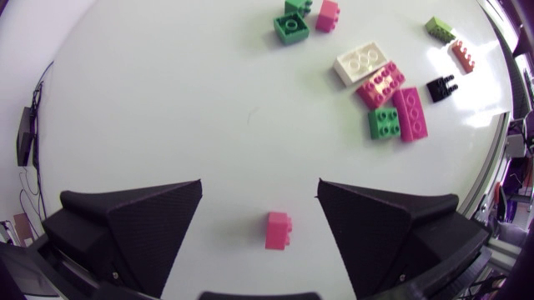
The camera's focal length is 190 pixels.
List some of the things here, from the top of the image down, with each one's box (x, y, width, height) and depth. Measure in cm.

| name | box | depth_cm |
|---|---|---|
| magenta toy brick | [315, 0, 25, 32] | 18.0 |
| lime green toy brick | [274, 12, 36, 33] | 18.6 |
| white toy brick | [334, 42, 54, 44] | 17.7 |
| magenta toy brick | [356, 62, 50, 48] | 17.2 |
| magenta toy brick | [393, 88, 35, 54] | 16.5 |
| lime green toy brick | [368, 108, 32, 31] | 16.9 |
| magenta toy brick | [265, 212, 27, 38] | 16.2 |

